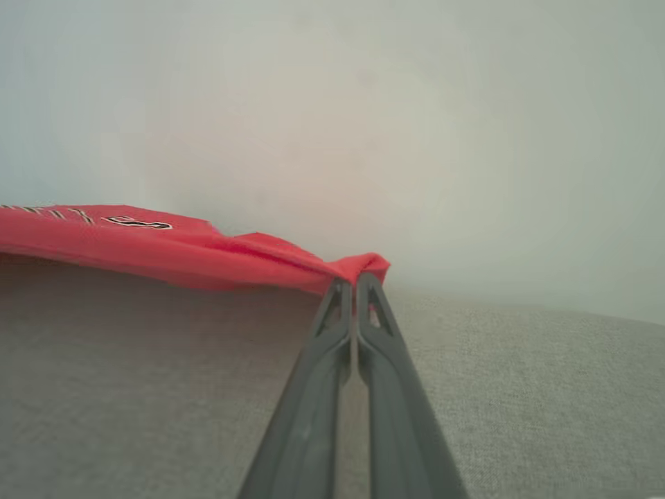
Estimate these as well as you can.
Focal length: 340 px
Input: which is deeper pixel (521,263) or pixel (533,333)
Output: Pixel (521,263)
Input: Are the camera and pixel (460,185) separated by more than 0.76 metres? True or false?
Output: False
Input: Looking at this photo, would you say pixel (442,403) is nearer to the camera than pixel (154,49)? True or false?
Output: True
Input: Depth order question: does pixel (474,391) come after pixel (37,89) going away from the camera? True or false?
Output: False
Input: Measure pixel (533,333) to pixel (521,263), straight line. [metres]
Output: ~0.165 metres
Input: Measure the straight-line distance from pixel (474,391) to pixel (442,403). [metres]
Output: ~0.022 metres
